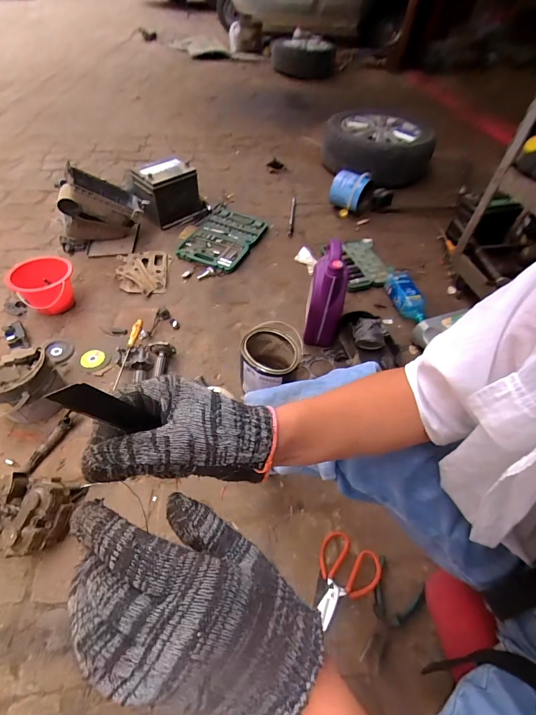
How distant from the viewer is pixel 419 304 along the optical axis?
3.807 feet

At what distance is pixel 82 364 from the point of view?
1000 millimetres

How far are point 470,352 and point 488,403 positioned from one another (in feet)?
0.14

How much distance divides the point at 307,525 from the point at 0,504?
618 millimetres

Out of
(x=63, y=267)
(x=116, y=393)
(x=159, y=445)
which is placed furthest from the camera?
(x=63, y=267)

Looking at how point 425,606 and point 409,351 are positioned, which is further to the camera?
point 409,351

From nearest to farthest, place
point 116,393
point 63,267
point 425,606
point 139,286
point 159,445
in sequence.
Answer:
point 159,445
point 425,606
point 116,393
point 63,267
point 139,286

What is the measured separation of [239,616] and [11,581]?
720 millimetres

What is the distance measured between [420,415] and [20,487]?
30.14 inches

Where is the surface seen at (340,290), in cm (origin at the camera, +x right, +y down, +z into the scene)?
(20.0, -18.5, 94.9)

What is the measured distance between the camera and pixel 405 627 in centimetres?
65.5

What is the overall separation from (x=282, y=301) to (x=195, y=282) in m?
0.32

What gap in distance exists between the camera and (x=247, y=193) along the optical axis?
1.60 meters

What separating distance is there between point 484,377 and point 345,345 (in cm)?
73.4

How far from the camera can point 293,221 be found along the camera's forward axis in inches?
59.74

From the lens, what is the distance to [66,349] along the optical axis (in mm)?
1000

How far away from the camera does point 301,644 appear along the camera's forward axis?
0.20 meters

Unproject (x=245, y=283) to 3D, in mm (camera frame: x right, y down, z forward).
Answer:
(-80, -265, 1239)

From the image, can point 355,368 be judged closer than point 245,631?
No

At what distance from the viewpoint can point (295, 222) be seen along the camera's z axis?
1.51 meters

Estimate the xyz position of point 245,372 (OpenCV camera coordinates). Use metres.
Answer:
(-0.059, 0.039, 0.897)

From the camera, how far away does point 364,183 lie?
1.51 m
